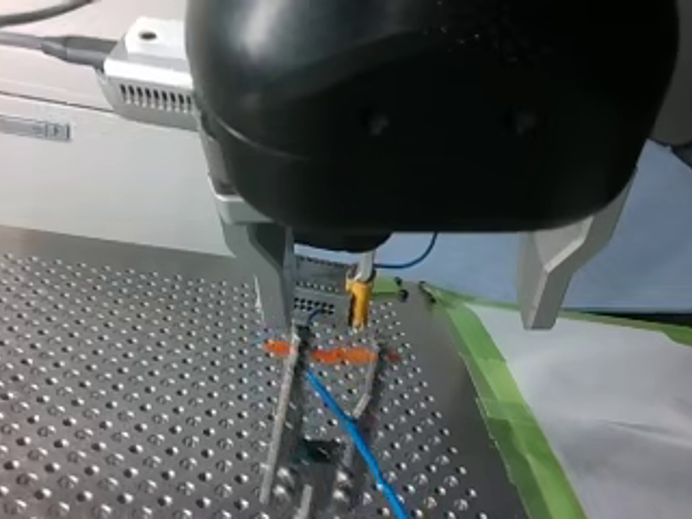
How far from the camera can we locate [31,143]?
1.023 meters

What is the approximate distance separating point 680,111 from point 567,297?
1.721 feet

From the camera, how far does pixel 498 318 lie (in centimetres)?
66.7

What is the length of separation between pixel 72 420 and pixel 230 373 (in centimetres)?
11.4

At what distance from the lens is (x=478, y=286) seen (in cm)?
75.3

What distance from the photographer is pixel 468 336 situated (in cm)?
60.8

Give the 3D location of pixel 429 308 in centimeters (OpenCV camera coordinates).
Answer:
(8.2, 4.8, 64.3)

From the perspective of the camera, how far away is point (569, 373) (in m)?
0.585

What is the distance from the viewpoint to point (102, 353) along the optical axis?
46.1 cm

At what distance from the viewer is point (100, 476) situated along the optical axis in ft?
1.158

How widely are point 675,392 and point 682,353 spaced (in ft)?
0.314

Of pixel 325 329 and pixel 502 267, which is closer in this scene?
pixel 325 329

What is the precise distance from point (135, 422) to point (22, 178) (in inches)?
30.49

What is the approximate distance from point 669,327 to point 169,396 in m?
0.585

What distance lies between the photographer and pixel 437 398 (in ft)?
1.619

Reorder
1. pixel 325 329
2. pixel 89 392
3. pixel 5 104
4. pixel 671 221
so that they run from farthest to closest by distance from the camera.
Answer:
pixel 5 104, pixel 671 221, pixel 325 329, pixel 89 392

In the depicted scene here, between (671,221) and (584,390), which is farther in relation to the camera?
(671,221)

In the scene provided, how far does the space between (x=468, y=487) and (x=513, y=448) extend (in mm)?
65

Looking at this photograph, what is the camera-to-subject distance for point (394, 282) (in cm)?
68.3

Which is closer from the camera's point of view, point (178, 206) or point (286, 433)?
point (286, 433)

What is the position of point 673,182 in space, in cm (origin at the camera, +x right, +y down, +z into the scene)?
(50.7, -11.9, 101.5)

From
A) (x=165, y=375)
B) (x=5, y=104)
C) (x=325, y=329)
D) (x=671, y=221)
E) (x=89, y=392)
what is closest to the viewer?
(x=89, y=392)

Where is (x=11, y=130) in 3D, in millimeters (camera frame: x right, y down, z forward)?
(-504, -194, 1014)
